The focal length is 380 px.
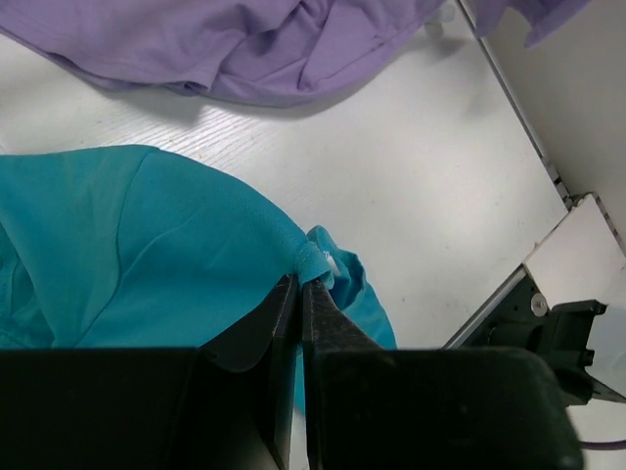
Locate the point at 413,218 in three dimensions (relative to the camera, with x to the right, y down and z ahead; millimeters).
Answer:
(110, -24, 434)

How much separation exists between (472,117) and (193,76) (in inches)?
14.11

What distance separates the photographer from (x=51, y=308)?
0.25 metres

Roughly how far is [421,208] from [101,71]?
1.111 feet

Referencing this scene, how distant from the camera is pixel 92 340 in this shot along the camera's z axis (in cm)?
26.1

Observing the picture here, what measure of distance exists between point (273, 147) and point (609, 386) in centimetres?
35.3

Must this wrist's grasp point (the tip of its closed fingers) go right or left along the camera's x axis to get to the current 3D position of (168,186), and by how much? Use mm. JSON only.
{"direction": "left", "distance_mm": 94}

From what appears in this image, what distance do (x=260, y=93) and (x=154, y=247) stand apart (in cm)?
18.1

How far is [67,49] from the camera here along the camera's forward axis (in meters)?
0.30

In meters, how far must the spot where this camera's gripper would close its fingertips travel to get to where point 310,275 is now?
0.009

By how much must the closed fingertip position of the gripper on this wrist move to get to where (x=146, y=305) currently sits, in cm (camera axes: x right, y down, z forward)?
(-11.2, 2.9, 11.6)

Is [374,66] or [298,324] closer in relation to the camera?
[298,324]

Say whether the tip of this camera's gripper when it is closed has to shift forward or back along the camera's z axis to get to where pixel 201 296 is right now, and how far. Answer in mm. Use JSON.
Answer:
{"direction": "forward", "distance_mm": 114}

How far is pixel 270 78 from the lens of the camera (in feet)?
1.22

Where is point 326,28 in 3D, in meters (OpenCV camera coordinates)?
(0.011, -0.219, 0.395)

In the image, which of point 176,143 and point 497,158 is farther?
point 497,158

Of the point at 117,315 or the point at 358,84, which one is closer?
the point at 117,315

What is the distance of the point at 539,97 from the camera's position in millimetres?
540

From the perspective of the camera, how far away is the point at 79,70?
30.9cm

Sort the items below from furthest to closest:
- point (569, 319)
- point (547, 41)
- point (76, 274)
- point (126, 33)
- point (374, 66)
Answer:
1. point (547, 41)
2. point (374, 66)
3. point (569, 319)
4. point (126, 33)
5. point (76, 274)

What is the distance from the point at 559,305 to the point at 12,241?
1.510 feet

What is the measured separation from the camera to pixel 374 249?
40.8 centimetres

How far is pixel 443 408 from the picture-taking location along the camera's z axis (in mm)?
30

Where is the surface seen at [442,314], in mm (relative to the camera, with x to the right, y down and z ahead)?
(144, 84, 434)

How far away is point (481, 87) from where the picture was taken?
0.51m

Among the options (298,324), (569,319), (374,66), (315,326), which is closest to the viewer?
(315,326)

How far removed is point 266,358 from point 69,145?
0.32 meters
